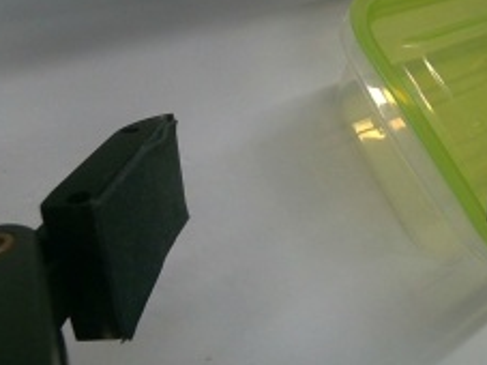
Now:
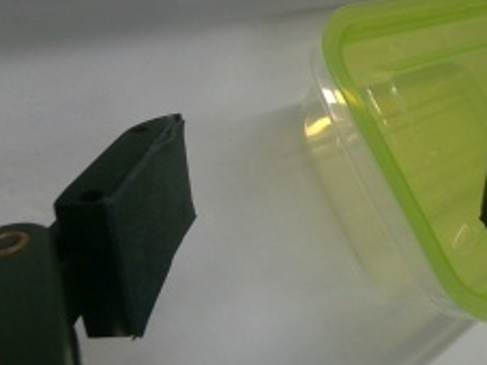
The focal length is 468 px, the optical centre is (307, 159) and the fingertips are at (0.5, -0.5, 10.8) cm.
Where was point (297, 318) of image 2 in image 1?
[341, 287]
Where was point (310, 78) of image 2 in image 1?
[344, 58]
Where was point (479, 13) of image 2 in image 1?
out of view
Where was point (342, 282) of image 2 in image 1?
[387, 250]
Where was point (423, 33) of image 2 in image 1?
[454, 4]
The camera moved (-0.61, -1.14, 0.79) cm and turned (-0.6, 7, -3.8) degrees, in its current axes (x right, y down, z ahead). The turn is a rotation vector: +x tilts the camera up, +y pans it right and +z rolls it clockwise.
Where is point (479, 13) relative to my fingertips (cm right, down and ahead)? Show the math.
Same point in image 1: out of view, so can't triangulate
Estimated depth ~ 20.1 cm
Right of the camera = (x - centre x) * depth / focal length = (479 - 307) * 20.1 / 468 = 7.4 cm
Down from the camera = (y - centre y) * depth / focal length = (13 - 159) * 20.1 / 468 = -6.3 cm
From the fingertips = (right, down, depth) - fingertips = (7.4, -6.3, 20.1) - (0.5, -0.5, 10.8) = (6.9, -5.8, 9.3) cm
Is that point where the fingertips would close? no
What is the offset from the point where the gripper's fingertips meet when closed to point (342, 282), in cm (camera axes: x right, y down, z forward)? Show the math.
Same point in image 1: (387, 250)
Lens distortion: small
Corrected for the turn = (387, 250) rotated by (0.6, -7, 3.8) degrees = (323, 247)
Parallax in y = 247 - 282 = -35 px
Pixels from centre = 247 - 159 = 88 px
Depth = (focal length * move down - pixels from centre * move ahead) / parallax = (468 * (-1.14) - 88 * 0.79) / (-35) = (-533.52 - 69.52) / (-35) = -603.04 / (-35) = 17.2 cm
Right of the camera = (x - centre x) * depth / focal length = (342 - 307) * 17.2 / 468 = 1.3 cm
Down from the camera = (y - centre y) * depth / focal length = (282 - 159) * 17.2 / 468 = 4.5 cm
From the fingertips = (right, down, depth) - fingertips = (1.3, 4.5, 17.2) - (0.5, -0.5, 10.8) = (0.8, 5.0, 6.4) cm
Is that point where the fingertips would close? no
